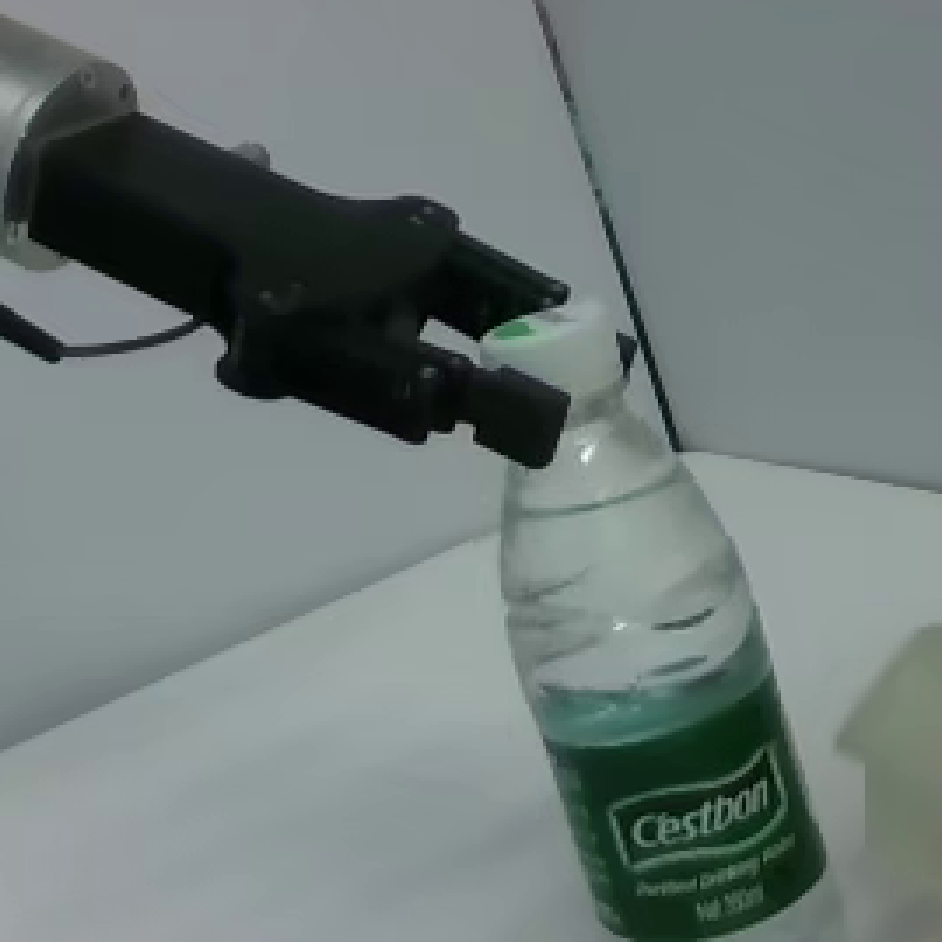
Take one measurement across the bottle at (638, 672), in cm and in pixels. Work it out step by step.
Actual size ≈ 6.1 cm
Endpoints: (530, 705), (764, 635)
Apparent size = sqrt((764 - 530)^2 + (705 - 635)^2) = 244 px
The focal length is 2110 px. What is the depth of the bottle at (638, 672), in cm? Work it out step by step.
Depth = focal length * actual size / apparent size = 2110 * 6.1 / 244 = 52.8 cm
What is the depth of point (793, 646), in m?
0.752
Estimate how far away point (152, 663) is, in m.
0.949
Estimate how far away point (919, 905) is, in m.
0.554
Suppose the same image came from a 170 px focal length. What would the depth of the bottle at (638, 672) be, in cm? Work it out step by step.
Depth = focal length * actual size / apparent size = 170 * 6.1 / 244 = 4.2 cm
